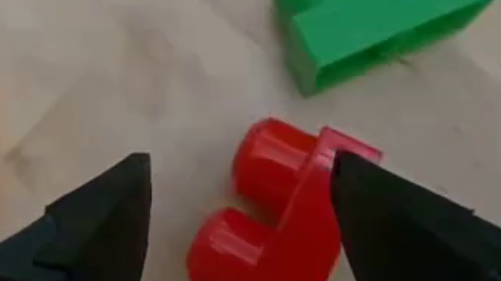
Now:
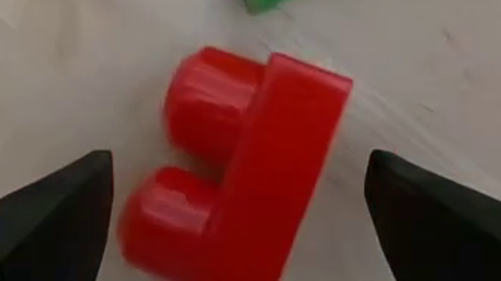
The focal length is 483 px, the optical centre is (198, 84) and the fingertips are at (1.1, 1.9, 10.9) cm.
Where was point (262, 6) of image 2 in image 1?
[313, 92]
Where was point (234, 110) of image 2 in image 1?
[289, 169]
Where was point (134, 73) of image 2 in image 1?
[209, 133]
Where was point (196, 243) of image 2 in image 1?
[251, 273]
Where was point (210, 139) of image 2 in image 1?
[269, 190]
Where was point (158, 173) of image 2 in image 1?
[223, 213]
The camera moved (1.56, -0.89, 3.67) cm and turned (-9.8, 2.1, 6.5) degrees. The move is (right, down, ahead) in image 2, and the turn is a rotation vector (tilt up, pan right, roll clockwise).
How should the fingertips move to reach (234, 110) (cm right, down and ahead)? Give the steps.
Match in image 1: (289, 169)
Lens distortion: small
With the camera's turn undone = (289, 169) rotated by (9.8, -2.1, -6.5) degrees = (274, 76)
Shift in x = 274 − 234 = 40 px
Pixels from centre = 274 − 198 = 76 px
Depth = (focal length × move right − pixels from centre × move ahead) / shift = (483 × 1.56 − 76 × 3.67) / 40 = (753.48 − 278.92) / 40 = 474.56 / 40 = 11.9 cm
Right of the camera = (x − centre x) × depth / focal length = (234 − 198) × 11.9 / 483 = 0.9 cm
Down from the camera = (y − centre y) × depth / focal length = (110 − 84) × 11.9 / 483 = 0.6 cm
Offset = (right, down, depth) − fingertips = (0.9, 0.6, 11.9) − (1.1, 1.9, 10.9) = (-0.2, -1.3, 1.0) cm
Between the fingers? maybe
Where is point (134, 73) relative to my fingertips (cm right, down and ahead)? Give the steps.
Match in image 1: (209, 133)
Lens distortion: small
With the camera's turn undone = (209, 133) rotated by (9.8, -2.1, -6.5) degrees = (192, 50)
Shift in x = 192 − 134 = 58 px
Pixels from centre = 192 − 198 = -6 px
Depth = (focal length × move right − pixels from centre × move ahead) / shift = (483 × 1.56 − (-6) × 3.67) / 58 = (753.48 − (-22.02)) / 58 = 775.5 / 58 = 13.4 cm
Right of the camera = (x − centre x) × depth / focal length = (134 − 198) × 13.4 / 483 = -1.8 cm
Down from the camera = (y − centre y) × depth / focal length = (73 − 84) × 13.4 / 483 = -0.3 cm
Offset = (right, down, depth) − fingertips = (-1.8, -0.3, 13.4) − (1.1, 1.9, 10.9) = (-2.9, -2.2, 2.5) cm
Between the fingers? no
